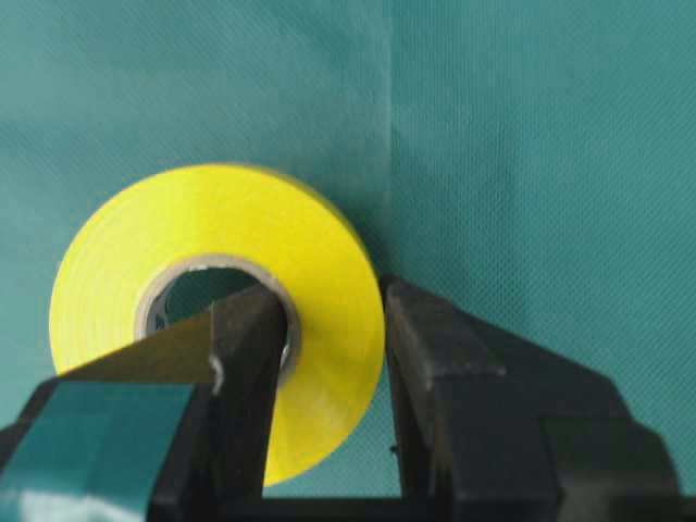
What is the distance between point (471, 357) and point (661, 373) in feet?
0.361

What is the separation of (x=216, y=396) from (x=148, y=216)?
0.054 metres

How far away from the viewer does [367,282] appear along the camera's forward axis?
136 mm

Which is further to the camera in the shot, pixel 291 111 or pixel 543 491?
pixel 291 111

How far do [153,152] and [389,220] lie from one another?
66mm

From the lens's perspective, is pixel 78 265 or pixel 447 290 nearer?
pixel 78 265

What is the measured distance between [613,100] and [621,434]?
12.7 centimetres

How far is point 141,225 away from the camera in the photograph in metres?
0.132

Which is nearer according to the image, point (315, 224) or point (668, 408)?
point (315, 224)

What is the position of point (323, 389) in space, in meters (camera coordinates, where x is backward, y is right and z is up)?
(-0.139, -0.004, -0.023)

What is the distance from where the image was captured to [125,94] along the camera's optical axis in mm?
189

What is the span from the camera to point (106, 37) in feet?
0.619

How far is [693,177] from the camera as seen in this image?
0.183 meters

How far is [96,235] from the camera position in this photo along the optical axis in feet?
0.434

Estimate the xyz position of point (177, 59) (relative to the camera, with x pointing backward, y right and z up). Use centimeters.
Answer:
(-18.8, -4.4, 5.7)

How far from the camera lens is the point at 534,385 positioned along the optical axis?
0.088 metres

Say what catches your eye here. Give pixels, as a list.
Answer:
- yellow roll [218, 295]

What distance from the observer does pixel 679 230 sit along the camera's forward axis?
184mm
